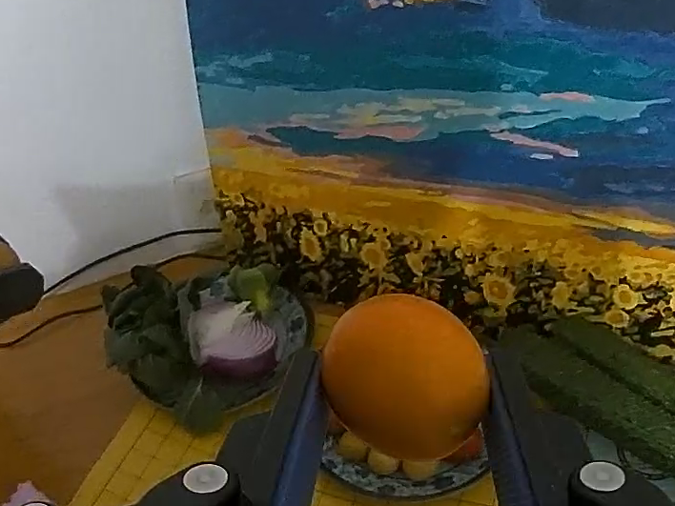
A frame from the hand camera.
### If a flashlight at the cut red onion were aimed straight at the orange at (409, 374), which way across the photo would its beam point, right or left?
right

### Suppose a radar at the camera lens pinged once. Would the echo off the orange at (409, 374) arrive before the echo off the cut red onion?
yes

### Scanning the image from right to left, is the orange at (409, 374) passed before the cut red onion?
yes

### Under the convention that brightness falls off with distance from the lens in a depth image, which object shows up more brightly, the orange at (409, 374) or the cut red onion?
the orange

